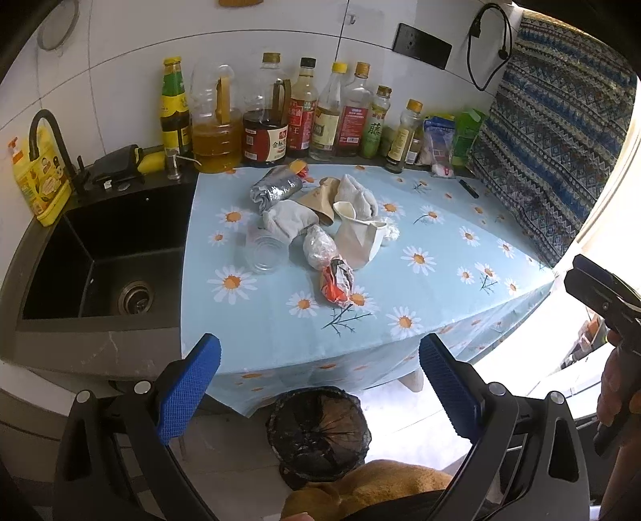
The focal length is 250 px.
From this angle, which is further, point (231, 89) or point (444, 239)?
point (444, 239)

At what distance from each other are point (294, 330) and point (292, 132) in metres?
0.435

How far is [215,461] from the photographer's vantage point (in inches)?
29.00

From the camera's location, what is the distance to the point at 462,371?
7.7 centimetres

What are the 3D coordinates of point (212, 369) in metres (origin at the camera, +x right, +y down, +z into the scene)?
(-0.050, 0.047, 0.099)

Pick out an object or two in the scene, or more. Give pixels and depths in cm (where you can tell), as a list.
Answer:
- clear crumpled bag (318, 250)
- daisy tablecloth (421, 304): 35.2 cm
- white paper cup (360, 237): 32.7 cm
- red-and-white wrapper (336, 280): 31.4 cm
- brown paper cup (318, 200): 39.5 cm
- clear plastic cup (263, 252)

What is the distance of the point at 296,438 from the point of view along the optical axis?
563mm

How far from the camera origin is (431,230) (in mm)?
467

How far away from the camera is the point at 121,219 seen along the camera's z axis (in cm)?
44.3

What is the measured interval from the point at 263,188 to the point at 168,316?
242 millimetres

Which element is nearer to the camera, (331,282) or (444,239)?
(331,282)

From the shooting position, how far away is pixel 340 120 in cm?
50.7

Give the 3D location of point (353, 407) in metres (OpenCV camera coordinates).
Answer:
(0.081, 0.352, 0.550)

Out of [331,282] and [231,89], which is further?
[231,89]

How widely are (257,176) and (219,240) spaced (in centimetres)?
19.6

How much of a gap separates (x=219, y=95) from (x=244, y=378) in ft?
1.567

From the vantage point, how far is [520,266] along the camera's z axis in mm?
462

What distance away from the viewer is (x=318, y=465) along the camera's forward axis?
47.9 cm
